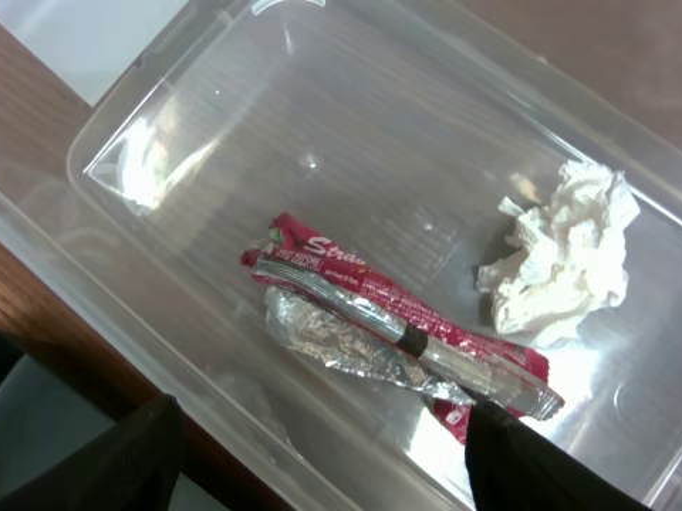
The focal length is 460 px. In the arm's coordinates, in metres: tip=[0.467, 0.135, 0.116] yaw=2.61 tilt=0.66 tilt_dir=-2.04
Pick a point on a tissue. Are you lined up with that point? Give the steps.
Tissue: pixel (560, 278)
Where the gripper would land, going straight down: (335, 381)
Offset right in the picture ≈ 0.086 m
Offset up in the picture ≈ 0.041 m
Picture right, in the arm's axes = (cos(yaw), sin(yaw)) = (cos(2.61), sin(2.61)) = (-0.862, 0.507)
Picture up, in the arm's axes = (-sin(yaw), cos(yaw)) = (-0.507, -0.862)
Move = offset right × picture right + offset up × picture up = 0.086 × (-0.862, 0.507) + 0.041 × (-0.507, -0.862) = (-0.095, 0.008) m
Goal = tip + move = (0.467, 0.135) + (-0.095, 0.008) = (0.372, 0.143) m
Length of the move = √((-0.095)² + 0.008²) = 0.095 m
Lined up (within 0.02 m)? 0.095 ≥ 0.02, so no
